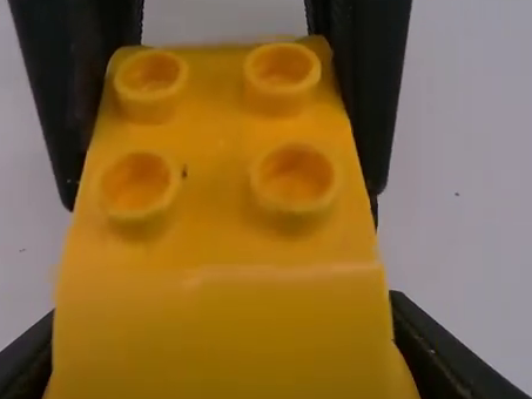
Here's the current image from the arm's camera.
[INFO] the yellow block at pixel <223, 303> from gripper fingertips (mm): 54
